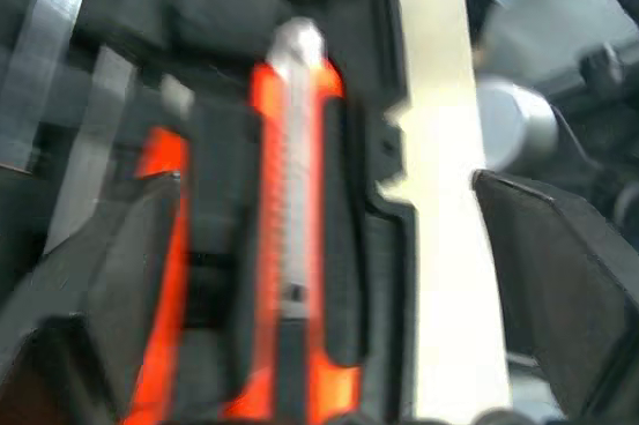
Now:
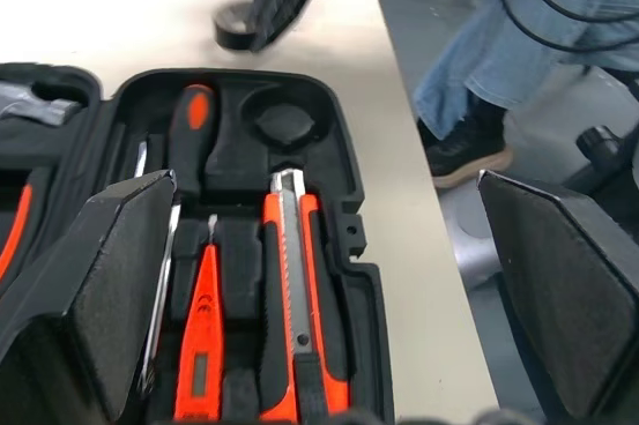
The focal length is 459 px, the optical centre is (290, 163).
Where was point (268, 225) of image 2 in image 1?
[265, 119]
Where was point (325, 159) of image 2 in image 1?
[354, 25]
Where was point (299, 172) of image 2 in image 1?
[316, 40]
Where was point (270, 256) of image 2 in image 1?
[263, 166]
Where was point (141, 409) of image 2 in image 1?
hidden
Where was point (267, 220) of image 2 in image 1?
[263, 109]
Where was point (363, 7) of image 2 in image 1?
out of view
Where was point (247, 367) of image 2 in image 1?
[212, 327]
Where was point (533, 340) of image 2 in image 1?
on the gripper
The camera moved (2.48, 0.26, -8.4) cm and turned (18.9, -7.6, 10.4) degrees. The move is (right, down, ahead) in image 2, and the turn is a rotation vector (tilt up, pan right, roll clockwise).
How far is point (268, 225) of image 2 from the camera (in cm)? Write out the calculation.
In image 1: (265, 119)
Lens distortion: small
Without the rotation = (265, 119) rotated by (-18.9, 7.6, -10.4) degrees = (333, 272)
Shift in x = 333 - 268 = 65 px
Pixels from centre = 333 - 290 = 43 px
Depth = (focal length * move right - pixels from centre * move ahead) / shift = (459 * 2.48 - 43 * (-8.4)) / 65 = (1138.32 - (-361.2)) / 65 = 1499.52 / 65 = 23.1 cm
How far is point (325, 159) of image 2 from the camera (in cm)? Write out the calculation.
In image 1: (354, 25)
Lens distortion: small
Without the rotation = (354, 25) rotated by (-18.9, 7.6, -10.4) degrees = (401, 164)
Shift in x = 401 - 325 = 76 px
Pixels from centre = 401 - 290 = 111 px
Depth = (focal length * move right - pixels from centre * move ahead) / shift = (459 * 2.48 - 111 * (-8.4)) / 76 = (1138.32 - (-932.4)) / 76 = 2070.72 / 76 = 27.2 cm
